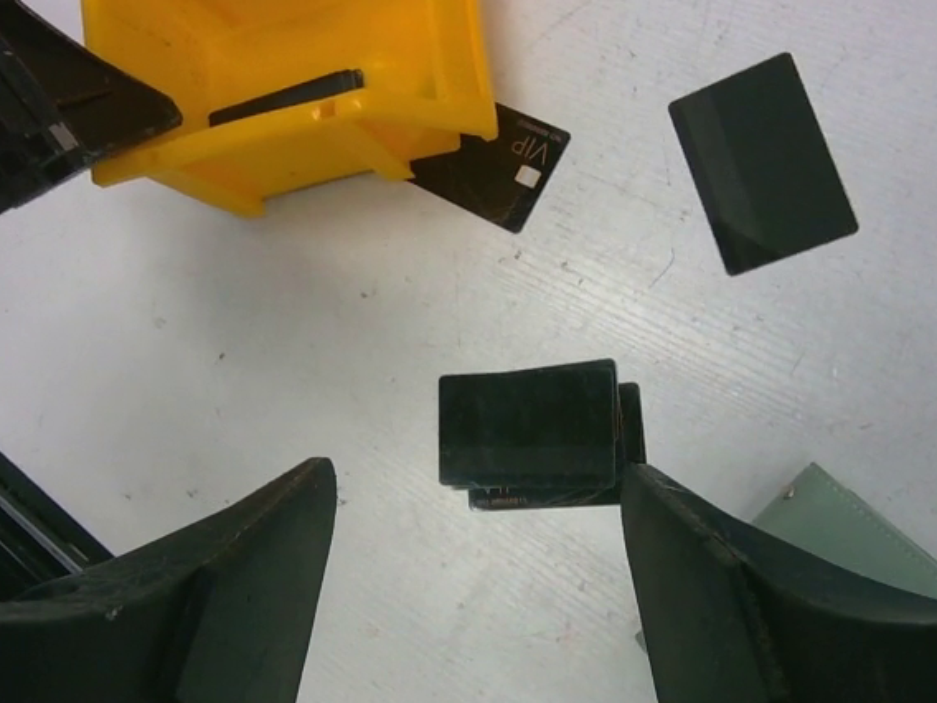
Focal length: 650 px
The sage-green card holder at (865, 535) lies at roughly 0.250m from the camera.
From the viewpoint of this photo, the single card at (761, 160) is 0.275m away.
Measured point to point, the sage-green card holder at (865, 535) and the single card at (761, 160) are 0.159m apart.
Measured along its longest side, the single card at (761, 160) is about 0.084m.
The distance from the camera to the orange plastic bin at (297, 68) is 0.354m.
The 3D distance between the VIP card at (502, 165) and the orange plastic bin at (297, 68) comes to 0.136m.
